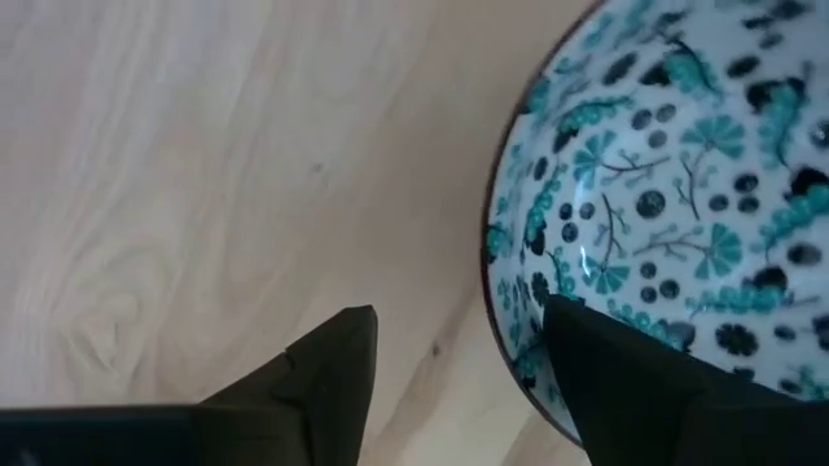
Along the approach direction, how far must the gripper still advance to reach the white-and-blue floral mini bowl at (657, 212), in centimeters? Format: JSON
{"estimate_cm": 3.1}
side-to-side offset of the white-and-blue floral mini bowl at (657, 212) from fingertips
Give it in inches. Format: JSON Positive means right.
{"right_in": 2.6}
